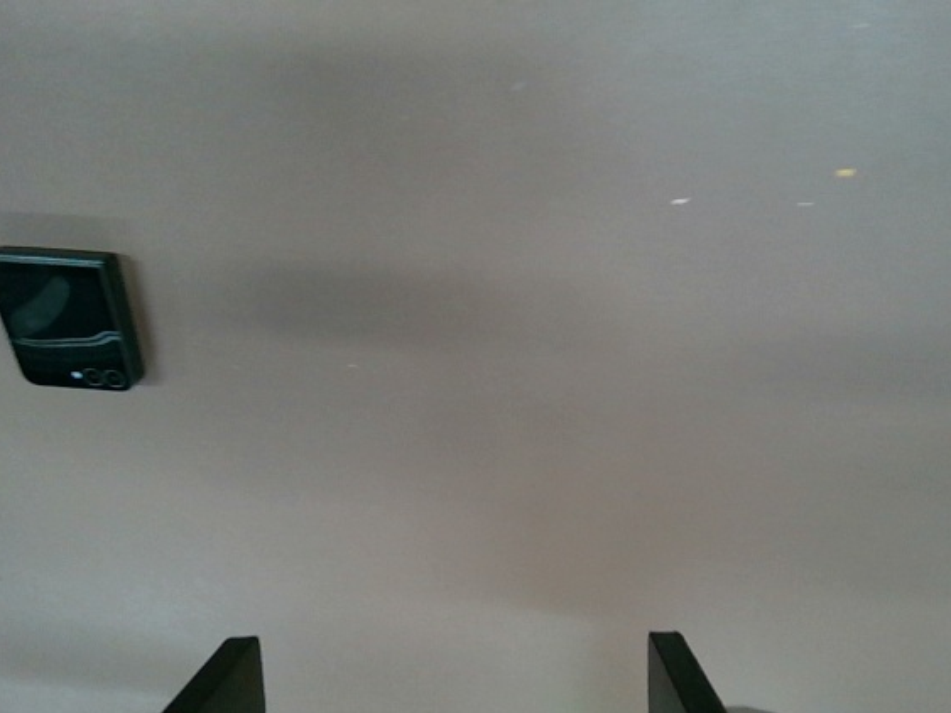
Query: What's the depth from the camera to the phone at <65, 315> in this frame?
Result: Approx. 37.3 centimeters
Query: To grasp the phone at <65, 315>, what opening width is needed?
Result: Approx. 7.6 centimeters
